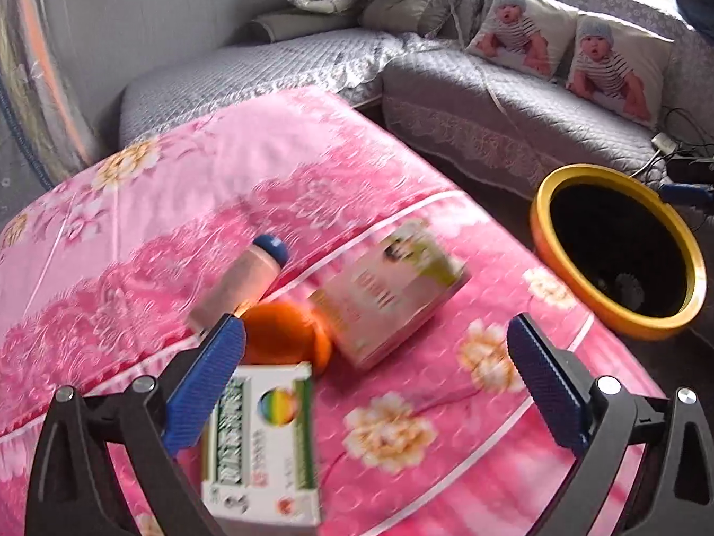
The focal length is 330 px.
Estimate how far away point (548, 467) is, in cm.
13.1
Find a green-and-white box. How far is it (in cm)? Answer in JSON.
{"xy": [259, 451], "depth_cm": 13.4}
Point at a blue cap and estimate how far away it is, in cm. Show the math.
Location: (272, 249)
Edges: (259, 235), (288, 259)
Size in the image = √((288 − 259)² + (259 − 235)²) = 38 px
Real size ≈ 2.9 cm
Depth = focal length × real size / size in the image = 330 × 2.9 / 38 = 25.2 cm
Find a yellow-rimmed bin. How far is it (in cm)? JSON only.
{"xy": [617, 250], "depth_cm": 41.5}
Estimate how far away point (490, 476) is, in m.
0.134
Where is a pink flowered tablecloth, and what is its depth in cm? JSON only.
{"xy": [230, 197], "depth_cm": 32.0}
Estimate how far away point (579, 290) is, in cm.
26.3
